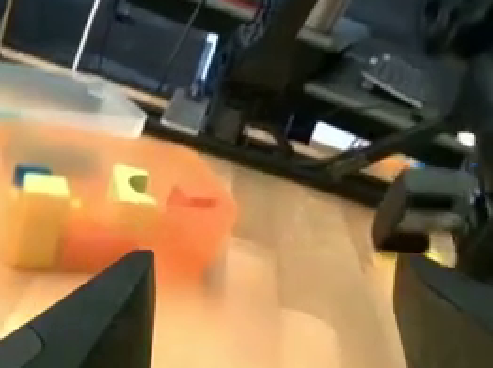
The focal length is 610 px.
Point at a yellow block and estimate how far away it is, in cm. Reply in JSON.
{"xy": [38, 207], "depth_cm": 42.3}
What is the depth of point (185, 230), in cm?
47.4
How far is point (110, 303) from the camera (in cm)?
8.2
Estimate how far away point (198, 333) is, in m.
0.438
